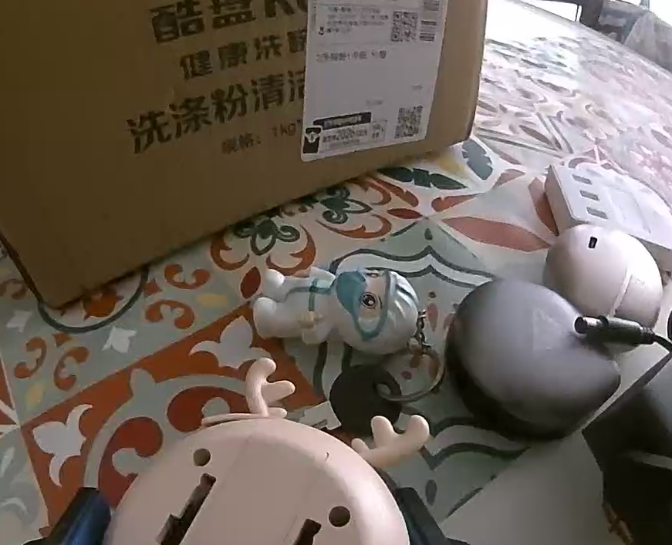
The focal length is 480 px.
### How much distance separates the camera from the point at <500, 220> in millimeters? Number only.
219

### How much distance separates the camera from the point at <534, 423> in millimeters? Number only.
122

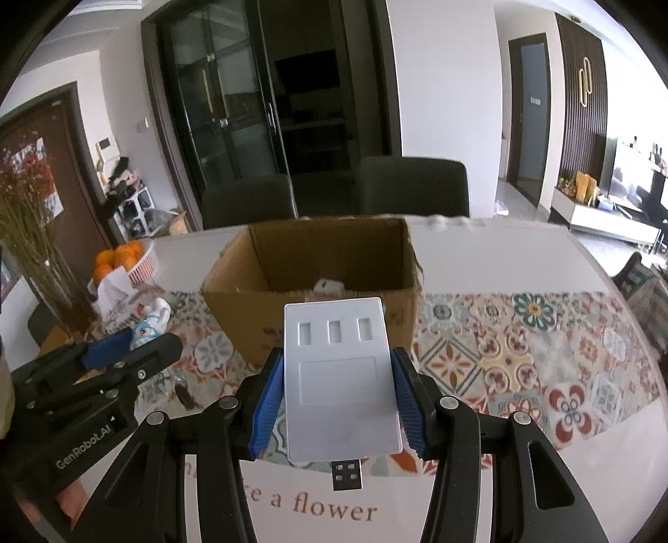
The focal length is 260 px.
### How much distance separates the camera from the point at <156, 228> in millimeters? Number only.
1573

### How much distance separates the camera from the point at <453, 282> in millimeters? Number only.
445

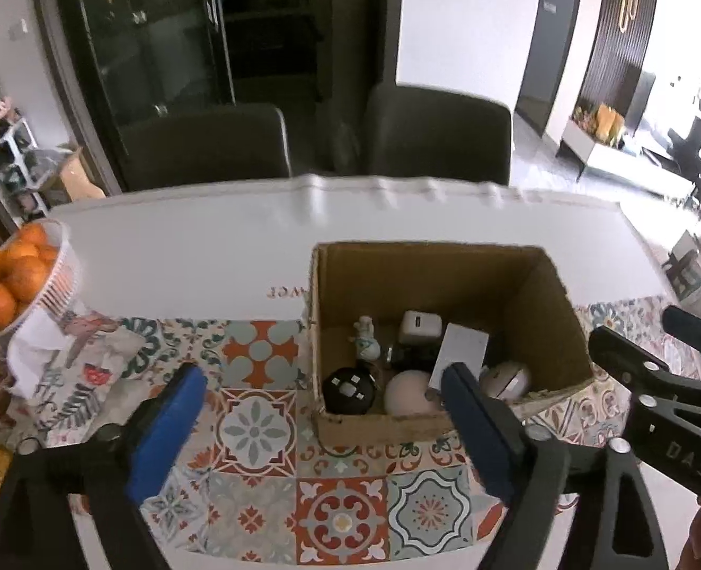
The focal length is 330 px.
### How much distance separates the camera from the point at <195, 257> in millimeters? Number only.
462

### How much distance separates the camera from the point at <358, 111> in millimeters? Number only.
1469

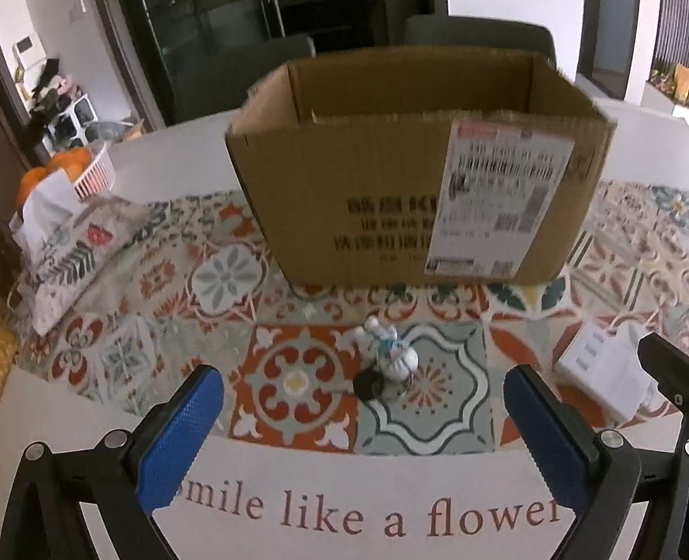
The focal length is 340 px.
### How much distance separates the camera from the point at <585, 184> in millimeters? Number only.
173

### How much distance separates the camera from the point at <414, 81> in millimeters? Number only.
271

